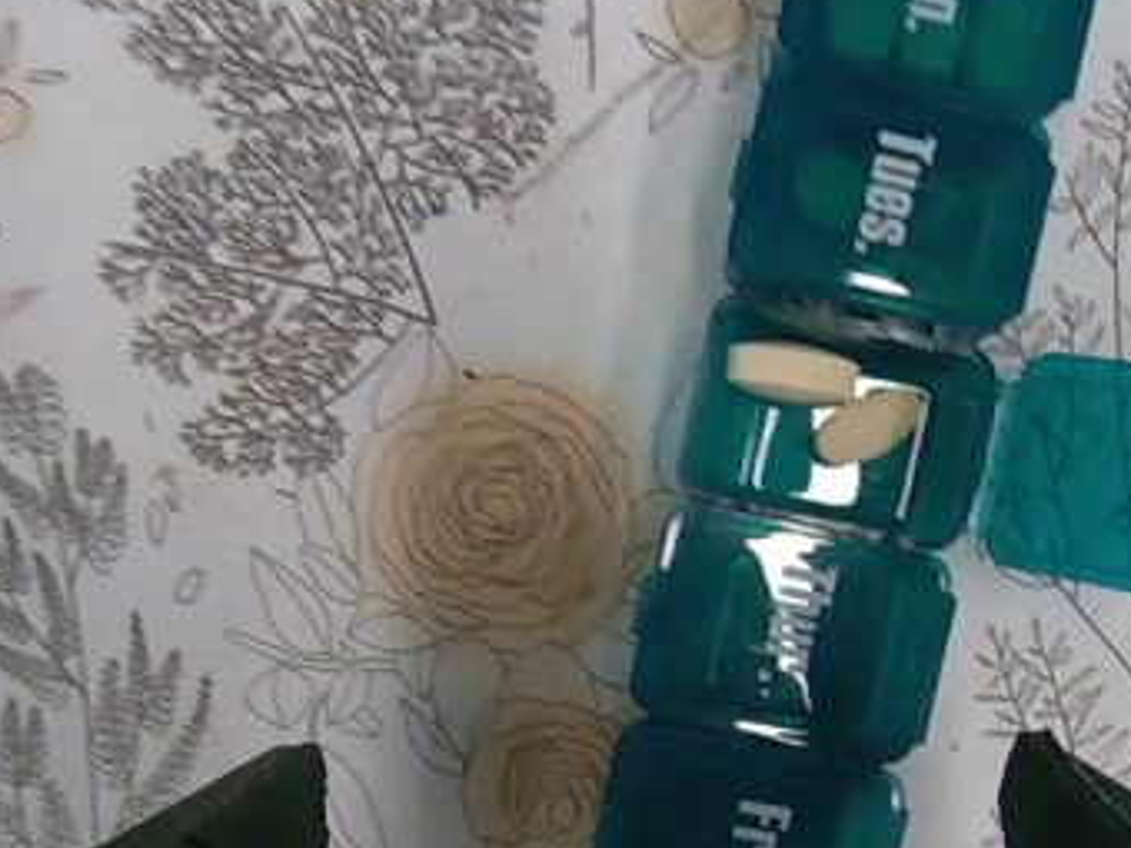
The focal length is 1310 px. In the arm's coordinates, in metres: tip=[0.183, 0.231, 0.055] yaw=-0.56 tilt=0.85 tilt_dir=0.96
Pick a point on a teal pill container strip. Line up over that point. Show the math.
Teal pill container strip: pixel (886, 201)
Spot straight below the gripper: (658, 754)
Gap right in the picture ≈ 0.029 m
Gap up in the picture ≈ 0.070 m
Picture right, in the arm's axes = (cos(yaw), sin(yaw)) = (cos(-0.56), sin(-0.56)) = (0.847, -0.531)
Picture up, in the arm's axes = (-sin(yaw), cos(yaw)) = (0.531, 0.847)
Move = gap right · picture right + gap up · picture up = 0.029 · (0.847, -0.531) + 0.070 · (0.531, 0.847) = (0.062, 0.044) m
New position = tip + move = (0.183, 0.231) + (0.062, 0.044) = (0.245, 0.275) m
Length of the move = √(0.062² + 0.044²) = 0.076 m
Lined up before the move (within 0.02 m)? 0.076 ≥ 0.02, so no
